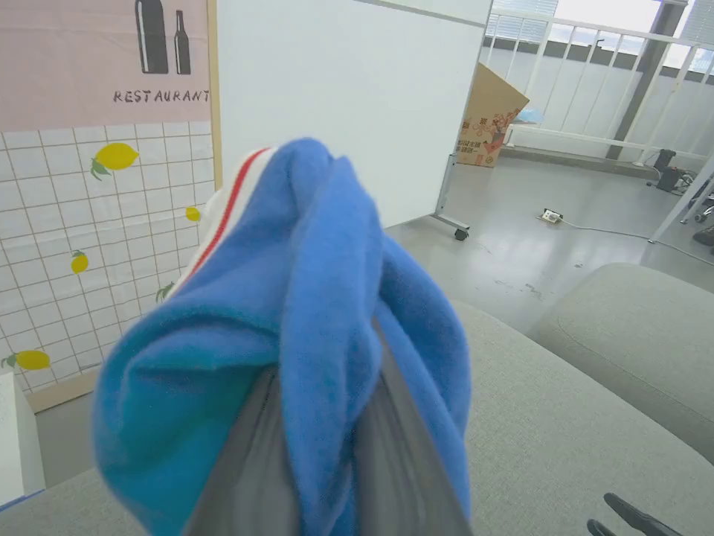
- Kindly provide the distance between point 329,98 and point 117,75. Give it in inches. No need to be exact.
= 25
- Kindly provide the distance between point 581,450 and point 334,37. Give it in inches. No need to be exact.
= 41
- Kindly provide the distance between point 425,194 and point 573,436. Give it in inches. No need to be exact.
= 47
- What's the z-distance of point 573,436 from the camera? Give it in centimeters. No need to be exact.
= 54
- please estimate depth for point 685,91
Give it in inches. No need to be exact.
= 114
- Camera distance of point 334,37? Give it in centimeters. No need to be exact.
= 97
